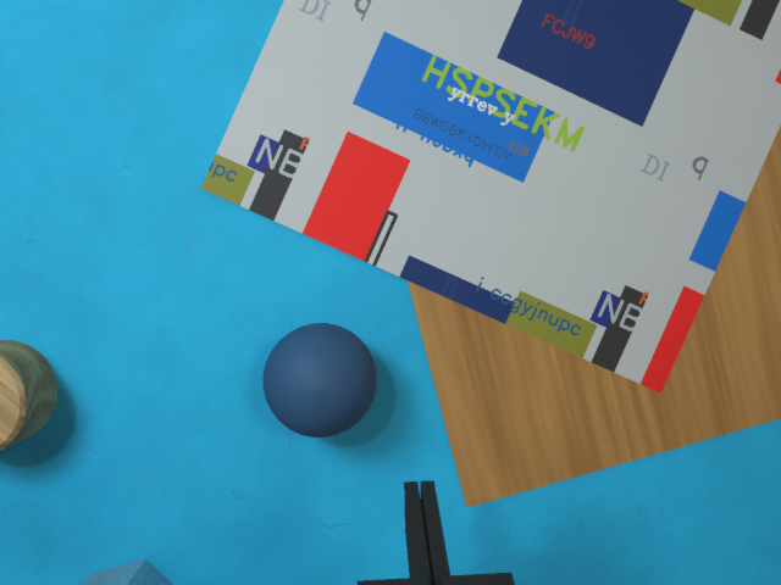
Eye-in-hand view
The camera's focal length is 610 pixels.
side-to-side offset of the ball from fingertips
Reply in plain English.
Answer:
For the ball: 2.8 centimetres to the left.
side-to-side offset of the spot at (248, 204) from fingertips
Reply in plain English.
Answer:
For the spot at (248, 204): 5.9 centimetres to the left.
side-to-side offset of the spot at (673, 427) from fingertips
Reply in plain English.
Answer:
For the spot at (673, 427): 11.8 centimetres to the right.
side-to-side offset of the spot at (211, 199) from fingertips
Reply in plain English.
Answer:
For the spot at (211, 199): 7.4 centimetres to the left.
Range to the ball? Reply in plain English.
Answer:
The camera is 20.8 centimetres from the ball.
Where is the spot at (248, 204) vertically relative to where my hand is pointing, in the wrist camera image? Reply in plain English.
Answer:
Move 4.9 centimetres up.
